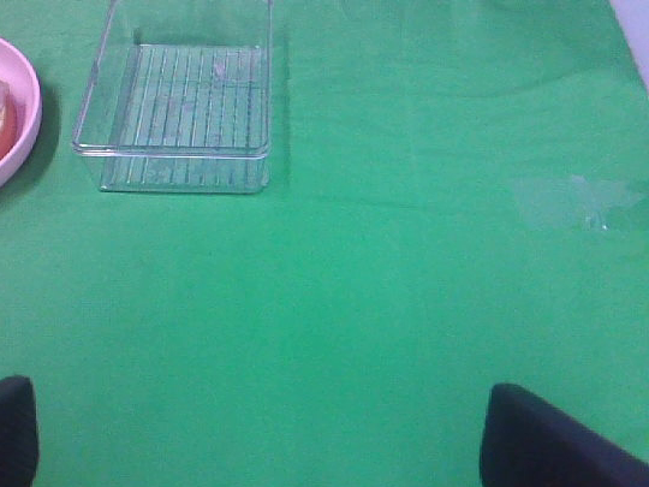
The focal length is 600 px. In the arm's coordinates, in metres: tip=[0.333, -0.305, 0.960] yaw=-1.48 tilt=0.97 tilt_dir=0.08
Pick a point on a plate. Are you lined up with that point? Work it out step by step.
Plate: at (22, 138)
Where the gripper would land if it went straight down: below the image
Gap right in the image ≈ -0.158 m
Gap up in the image ≈ 0.271 m
Image right, in the arm's axes = (cos(yaw), sin(yaw)) = (cos(-1.48), sin(-1.48)) = (0.091, -0.996)
Image up, in the arm's axes = (-sin(yaw), cos(yaw)) = (0.996, 0.091)
Move = gap right × image right + gap up × image up = -0.158 × (0.091, -0.996) + 0.271 × (0.996, 0.091) = (0.256, 0.182) m
New position = tip + move = (0.333, -0.305) + (0.256, 0.182) = (0.589, -0.123) m
Distance to move = √(0.256² + 0.182²) = 0.314 m
Lined up (within 0.02 m)? 0.314 ≥ 0.02, so no
